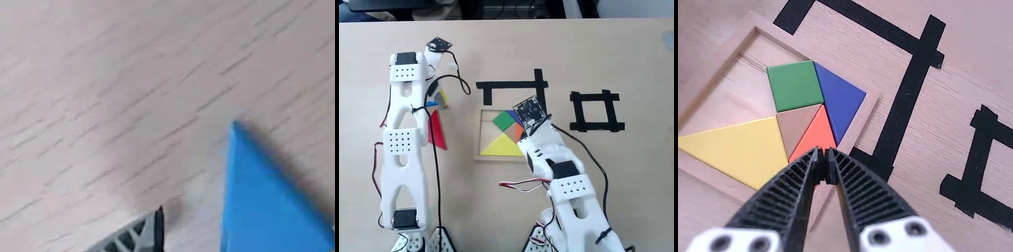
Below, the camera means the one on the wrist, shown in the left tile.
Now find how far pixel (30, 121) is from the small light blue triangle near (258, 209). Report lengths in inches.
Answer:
approx. 1.9in
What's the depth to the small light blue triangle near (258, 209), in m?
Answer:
approx. 0.109m
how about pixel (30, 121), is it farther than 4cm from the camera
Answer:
yep
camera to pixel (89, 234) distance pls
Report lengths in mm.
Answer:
approx. 118mm
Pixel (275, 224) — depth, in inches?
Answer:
approx. 4.3in
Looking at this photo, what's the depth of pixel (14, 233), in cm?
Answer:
approx. 12.0cm
